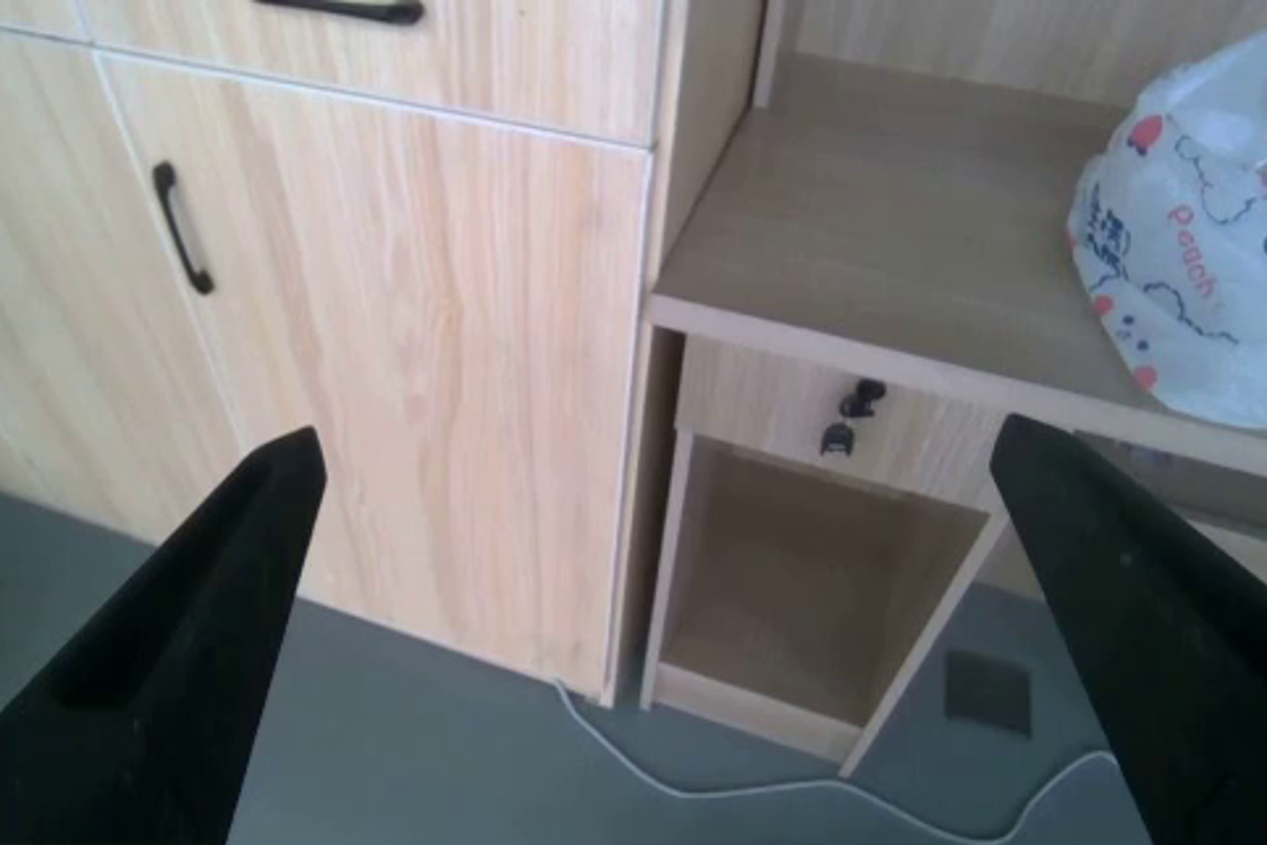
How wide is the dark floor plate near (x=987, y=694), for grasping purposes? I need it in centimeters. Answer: 10.7 cm
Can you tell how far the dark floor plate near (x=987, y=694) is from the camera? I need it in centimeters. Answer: 108.2 cm
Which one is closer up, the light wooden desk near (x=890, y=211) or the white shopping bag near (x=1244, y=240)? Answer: the white shopping bag
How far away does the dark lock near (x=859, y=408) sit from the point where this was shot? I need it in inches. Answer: 24.0 in
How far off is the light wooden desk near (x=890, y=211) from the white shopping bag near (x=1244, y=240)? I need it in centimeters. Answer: 23.5 cm
